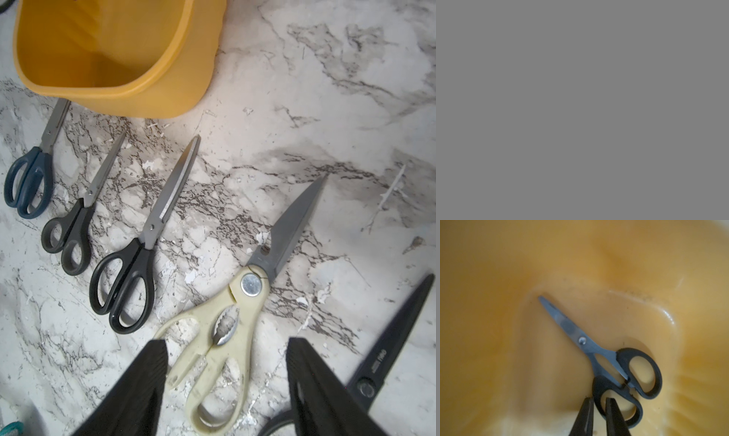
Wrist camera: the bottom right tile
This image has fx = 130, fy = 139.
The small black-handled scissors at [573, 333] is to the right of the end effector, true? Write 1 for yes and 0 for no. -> 0
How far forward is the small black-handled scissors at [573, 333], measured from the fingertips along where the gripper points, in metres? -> 0.024
